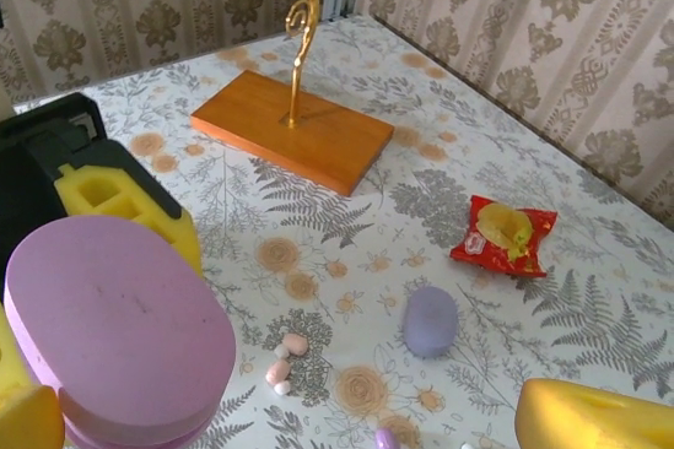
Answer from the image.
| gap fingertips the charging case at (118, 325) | 4.0 centimeters |
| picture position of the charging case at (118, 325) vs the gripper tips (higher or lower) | higher |
